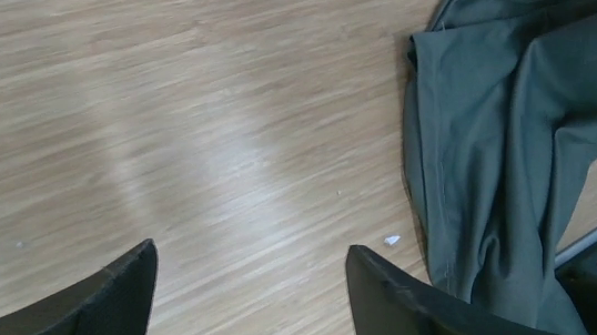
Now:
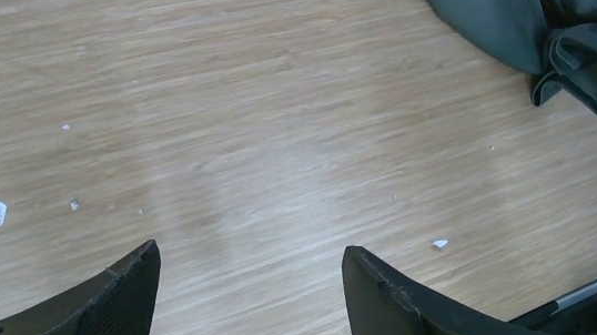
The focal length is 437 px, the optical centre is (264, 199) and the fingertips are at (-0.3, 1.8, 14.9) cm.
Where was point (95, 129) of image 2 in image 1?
out of view
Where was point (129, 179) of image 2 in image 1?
out of view
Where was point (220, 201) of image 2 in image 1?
[126, 219]
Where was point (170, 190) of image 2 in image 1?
[57, 213]
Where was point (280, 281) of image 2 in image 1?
[211, 305]
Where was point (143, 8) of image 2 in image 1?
out of view
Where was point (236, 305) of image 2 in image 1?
out of view
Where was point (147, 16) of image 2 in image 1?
out of view
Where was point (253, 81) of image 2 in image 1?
[157, 64]
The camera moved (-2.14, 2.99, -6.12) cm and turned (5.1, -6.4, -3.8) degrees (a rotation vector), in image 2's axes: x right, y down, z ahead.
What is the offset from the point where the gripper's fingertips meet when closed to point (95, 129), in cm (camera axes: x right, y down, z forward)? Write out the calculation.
In image 1: out of view, so can't triangulate
Estimated depth ~ 30.2 cm
Right of the camera = (x - centre x) * depth / focal length = (95 - 264) * 30.2 / 437 = -11.7 cm
Down from the camera = (y - centre y) * depth / focal length = (129 - 199) * 30.2 / 437 = -4.8 cm
Offset = (right, down, depth) - fingertips = (-11.7, -4.8, 30.2) - (-0.3, 1.8, 14.9) = (-11.4, -6.6, 15.3) cm
Between the fingers? no
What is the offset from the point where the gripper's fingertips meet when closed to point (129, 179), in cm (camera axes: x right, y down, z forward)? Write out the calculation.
In image 1: out of view, so can't triangulate
Estimated depth ~ 30.9 cm
Right of the camera = (x - centre x) * depth / focal length = (129 - 264) * 30.9 / 437 = -9.5 cm
Down from the camera = (y - centre y) * depth / focal length = (179 - 199) * 30.9 / 437 = -1.4 cm
Offset = (right, down, depth) - fingertips = (-9.5, -1.4, 30.9) - (-0.3, 1.8, 14.9) = (-9.2, -3.2, 16.0) cm
Between the fingers? no
